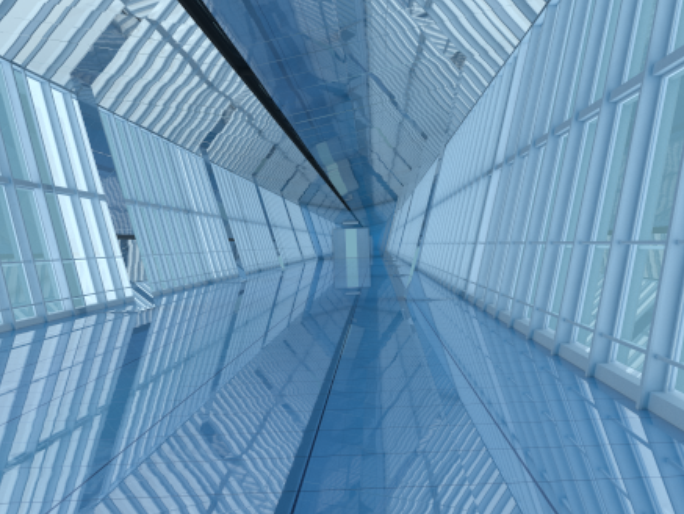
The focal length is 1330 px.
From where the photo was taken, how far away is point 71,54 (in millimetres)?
21456

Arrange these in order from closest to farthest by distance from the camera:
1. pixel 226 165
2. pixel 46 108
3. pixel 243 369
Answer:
1. pixel 243 369
2. pixel 46 108
3. pixel 226 165

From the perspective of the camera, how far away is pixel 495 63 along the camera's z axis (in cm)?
2490

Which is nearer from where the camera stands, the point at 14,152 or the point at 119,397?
the point at 119,397

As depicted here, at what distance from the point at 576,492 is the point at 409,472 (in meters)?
0.94

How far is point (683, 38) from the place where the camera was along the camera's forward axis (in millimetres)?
22964

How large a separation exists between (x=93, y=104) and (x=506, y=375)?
1743 centimetres

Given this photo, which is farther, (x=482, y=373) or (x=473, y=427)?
(x=482, y=373)

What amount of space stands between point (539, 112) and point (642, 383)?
10.3 metres

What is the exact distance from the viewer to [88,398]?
34.2 ft

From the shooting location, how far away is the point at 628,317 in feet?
64.7

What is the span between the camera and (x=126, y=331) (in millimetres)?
18947

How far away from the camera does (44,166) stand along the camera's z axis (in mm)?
41745

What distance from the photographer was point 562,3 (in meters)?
18.4

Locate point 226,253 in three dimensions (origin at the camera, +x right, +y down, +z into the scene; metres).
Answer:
(-3.69, -0.22, 44.22)

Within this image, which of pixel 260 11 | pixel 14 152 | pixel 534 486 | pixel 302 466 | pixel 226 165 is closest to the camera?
pixel 534 486

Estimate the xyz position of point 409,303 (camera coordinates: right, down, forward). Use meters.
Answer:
(1.15, 0.71, 23.98)

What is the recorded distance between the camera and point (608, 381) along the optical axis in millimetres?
9858

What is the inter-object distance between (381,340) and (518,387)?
17.3ft

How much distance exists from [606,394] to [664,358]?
1.11 metres

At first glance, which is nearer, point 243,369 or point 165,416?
point 165,416

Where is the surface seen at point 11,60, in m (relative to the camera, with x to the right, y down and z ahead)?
(-6.01, -3.47, 24.23)

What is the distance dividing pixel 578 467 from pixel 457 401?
2.75 m
